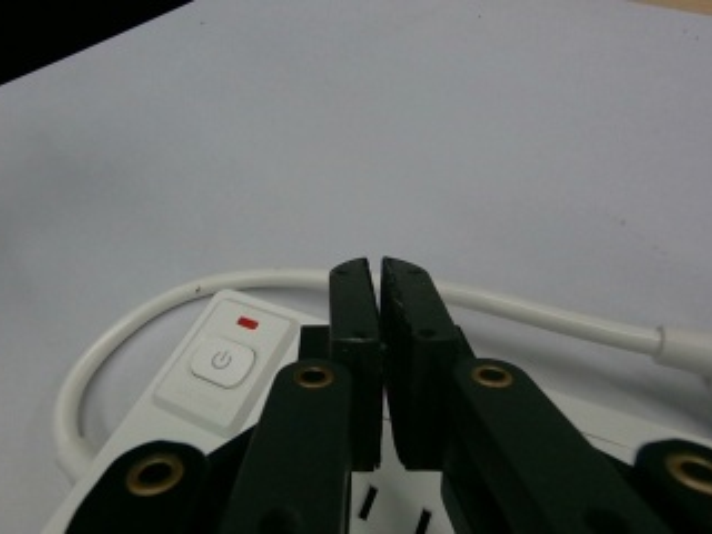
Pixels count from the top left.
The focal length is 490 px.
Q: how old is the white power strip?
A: Can't tell its age from the photo.
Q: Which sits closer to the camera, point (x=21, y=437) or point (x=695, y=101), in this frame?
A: point (x=21, y=437)
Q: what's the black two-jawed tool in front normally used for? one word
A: gripping
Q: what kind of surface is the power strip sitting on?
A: a plain pale grey-white surface
